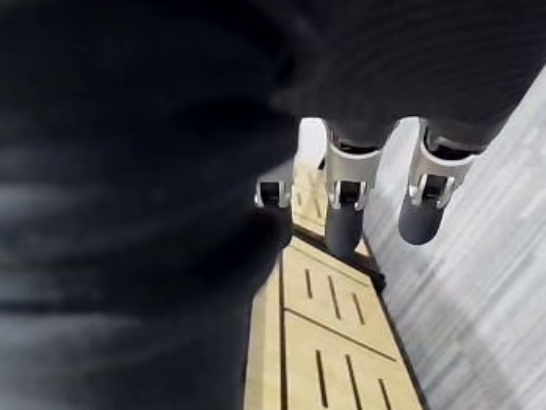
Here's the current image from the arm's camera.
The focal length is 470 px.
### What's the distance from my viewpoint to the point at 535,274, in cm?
96.1 cm

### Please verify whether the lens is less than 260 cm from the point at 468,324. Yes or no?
Yes

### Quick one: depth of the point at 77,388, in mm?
65 mm

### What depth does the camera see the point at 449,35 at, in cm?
7.5 cm

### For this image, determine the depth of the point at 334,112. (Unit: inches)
3.5 in

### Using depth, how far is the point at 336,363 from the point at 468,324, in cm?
33.3 cm

